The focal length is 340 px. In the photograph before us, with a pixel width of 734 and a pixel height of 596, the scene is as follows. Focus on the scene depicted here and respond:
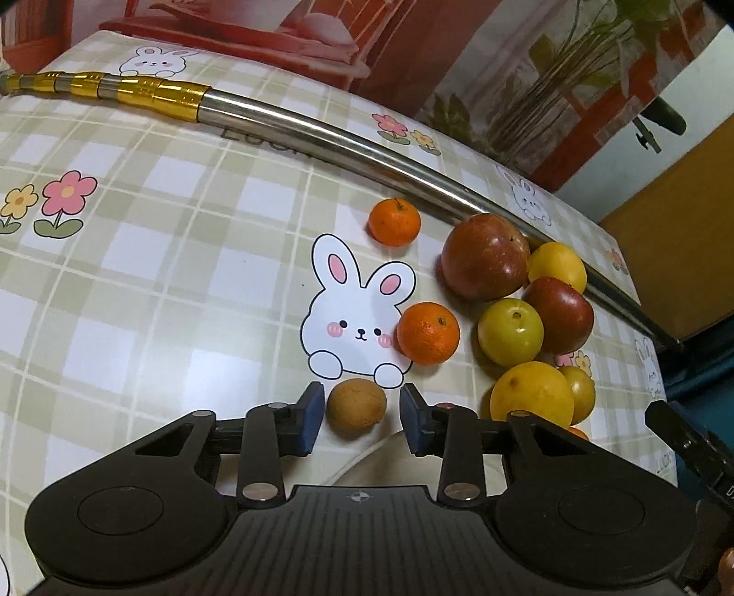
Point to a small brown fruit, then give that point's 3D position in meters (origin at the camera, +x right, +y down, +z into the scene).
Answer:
[357,407], at (-0.001, 0.043, 0.148)

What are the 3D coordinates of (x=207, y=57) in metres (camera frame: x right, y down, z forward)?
(-0.166, -0.273, 0.269)

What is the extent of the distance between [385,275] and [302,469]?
0.135 metres

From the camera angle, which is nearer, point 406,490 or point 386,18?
point 406,490

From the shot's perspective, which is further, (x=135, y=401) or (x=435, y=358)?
(x=435, y=358)

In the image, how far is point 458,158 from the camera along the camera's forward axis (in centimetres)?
35.6

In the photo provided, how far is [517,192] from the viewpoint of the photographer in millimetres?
387

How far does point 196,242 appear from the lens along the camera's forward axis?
0.590ft

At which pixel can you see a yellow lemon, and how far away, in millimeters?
(558,267), 259 millimeters

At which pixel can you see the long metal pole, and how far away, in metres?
(321, 133), 0.236 metres

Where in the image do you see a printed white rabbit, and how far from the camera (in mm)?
(353, 321), 203 mm

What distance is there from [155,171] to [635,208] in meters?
0.747

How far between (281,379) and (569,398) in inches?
6.64

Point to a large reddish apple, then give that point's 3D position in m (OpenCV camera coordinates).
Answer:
(485, 257), at (0.082, -0.034, 0.212)

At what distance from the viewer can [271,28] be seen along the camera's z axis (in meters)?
0.379

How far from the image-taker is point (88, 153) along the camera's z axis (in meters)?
0.166

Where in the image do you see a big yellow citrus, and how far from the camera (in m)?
[532, 397], 0.174 m

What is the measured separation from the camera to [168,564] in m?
0.036

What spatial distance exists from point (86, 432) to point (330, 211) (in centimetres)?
20.4

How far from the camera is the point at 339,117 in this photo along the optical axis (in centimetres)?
29.5

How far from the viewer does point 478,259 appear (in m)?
0.214

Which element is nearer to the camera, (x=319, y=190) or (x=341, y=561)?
(x=341, y=561)

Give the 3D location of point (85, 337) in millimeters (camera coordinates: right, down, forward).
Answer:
(-138, 14, 131)
